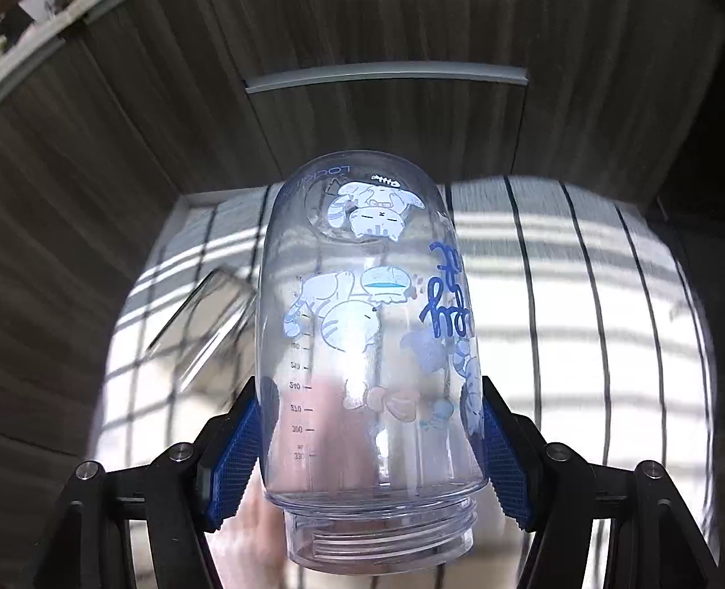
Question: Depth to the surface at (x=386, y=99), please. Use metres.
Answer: 0.649 m

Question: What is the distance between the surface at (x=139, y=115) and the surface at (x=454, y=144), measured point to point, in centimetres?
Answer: 82.0 cm

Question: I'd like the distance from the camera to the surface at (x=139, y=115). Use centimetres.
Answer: 71.0 cm

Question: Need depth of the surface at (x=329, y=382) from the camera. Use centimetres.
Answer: 7.6 cm

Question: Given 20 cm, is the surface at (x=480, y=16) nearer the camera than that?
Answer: No

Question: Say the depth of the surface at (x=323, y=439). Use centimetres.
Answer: 7.4 cm

